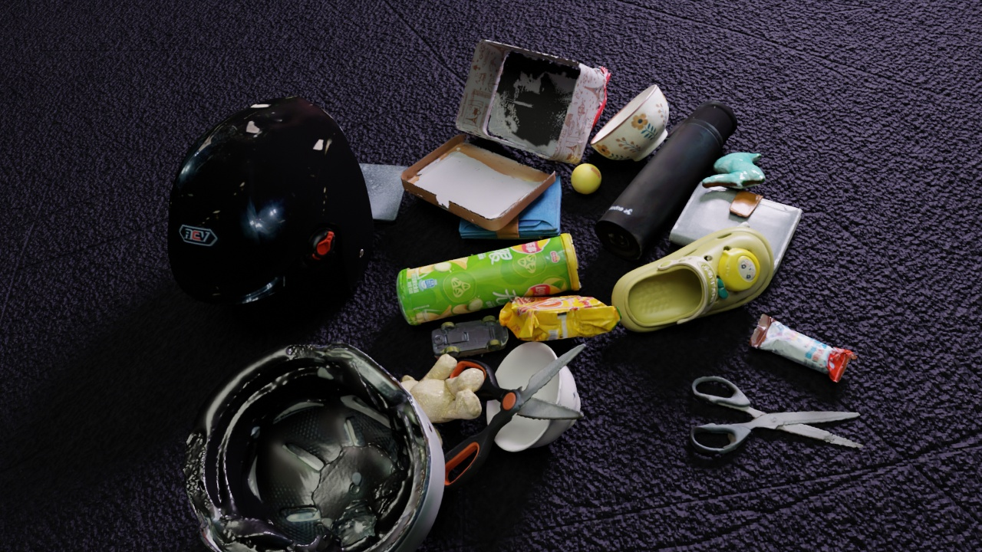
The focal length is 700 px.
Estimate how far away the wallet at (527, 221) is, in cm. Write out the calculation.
Edges: (459, 236), (562, 188)
True size across the view ≈ 15.0 cm
Size in the image = √((562 − 459)² + (236 − 188)²) = 114 px
Depth = focal length × true size / size in the image = 700 × 15.0 / 114 = 92.1 cm
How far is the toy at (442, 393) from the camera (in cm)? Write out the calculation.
Edges: (400, 382), (484, 382)
True size across the view ≈ 8.9 cm
Size in the image = 484 − 400 = 84 px
Depth = focal length × true size / size in the image = 700 × 8.9 / 84 = 74.2 cm
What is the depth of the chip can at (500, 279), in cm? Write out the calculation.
Edges: (397, 299), (577, 259)
True size across the view ≈ 22.4 cm
Size in the image = √((577 − 397)² + (299 − 259)²) = 184 px
Depth = focal length × true size / size in the image = 700 × 22.4 / 184 = 85.2 cm
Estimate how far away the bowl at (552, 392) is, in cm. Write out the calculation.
Edges: (533, 342), (533, 447)
True size across the view ≈ 11.4 cm
Size in the image = 447 − 342 = 105 px
Depth = focal length × true size / size in the image = 700 × 11.4 / 105 = 76.0 cm
